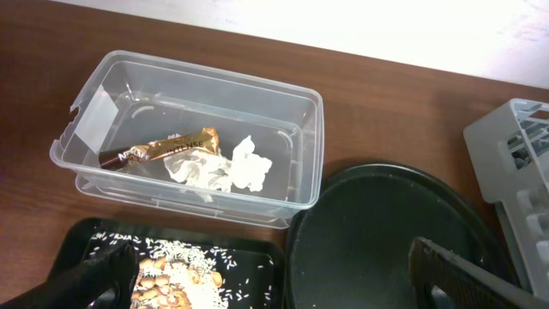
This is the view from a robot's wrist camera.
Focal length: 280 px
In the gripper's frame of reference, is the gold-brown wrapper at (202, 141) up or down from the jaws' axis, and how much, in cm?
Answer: down by 8.8
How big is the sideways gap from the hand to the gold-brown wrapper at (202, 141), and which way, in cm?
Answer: left by 10.5
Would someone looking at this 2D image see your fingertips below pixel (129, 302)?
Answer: no
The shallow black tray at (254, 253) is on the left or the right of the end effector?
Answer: left
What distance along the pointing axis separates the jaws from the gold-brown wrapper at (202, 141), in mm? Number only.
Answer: 301
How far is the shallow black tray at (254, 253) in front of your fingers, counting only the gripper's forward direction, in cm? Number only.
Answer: 22.2
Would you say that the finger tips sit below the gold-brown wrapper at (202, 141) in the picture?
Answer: yes
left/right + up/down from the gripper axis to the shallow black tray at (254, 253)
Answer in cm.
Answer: left by 2.9, down by 22.6
